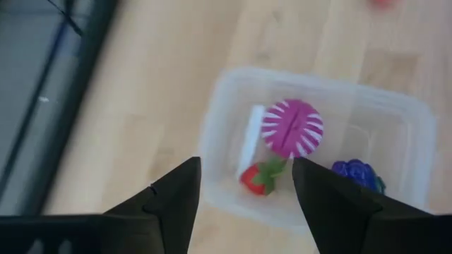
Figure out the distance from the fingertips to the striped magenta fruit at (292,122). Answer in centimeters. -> 10.0
